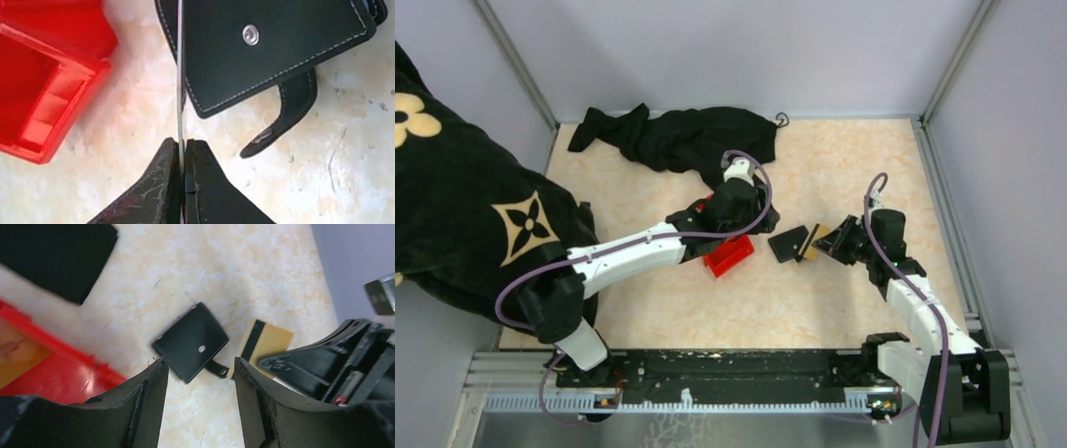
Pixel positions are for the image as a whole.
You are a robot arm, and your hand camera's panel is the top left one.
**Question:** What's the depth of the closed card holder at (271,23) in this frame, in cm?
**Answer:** Roughly 21.2 centimetres.

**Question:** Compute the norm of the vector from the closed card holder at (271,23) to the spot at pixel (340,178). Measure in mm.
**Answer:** It's about 76 millimetres.

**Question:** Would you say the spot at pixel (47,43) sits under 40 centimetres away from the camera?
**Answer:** Yes

